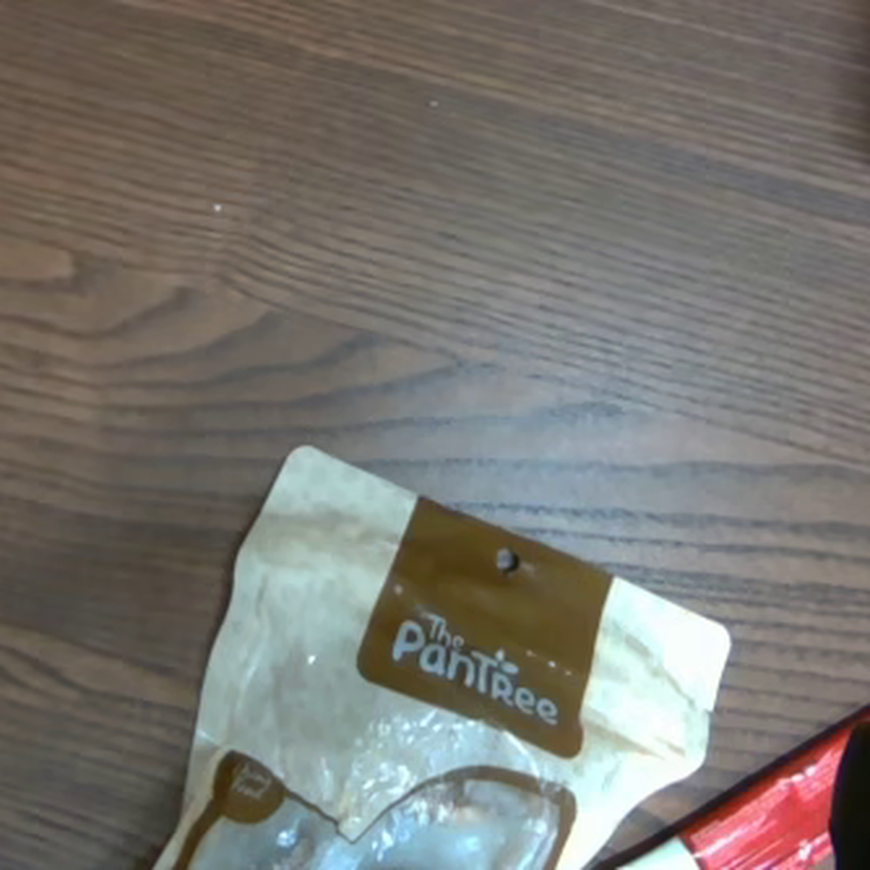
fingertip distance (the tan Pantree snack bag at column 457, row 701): 155 millimetres
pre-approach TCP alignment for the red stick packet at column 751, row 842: Right by 120 millimetres / down by 151 millimetres
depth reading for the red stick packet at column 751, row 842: 266 millimetres
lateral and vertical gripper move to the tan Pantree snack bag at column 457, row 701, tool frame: Right by 24 millimetres / down by 95 millimetres
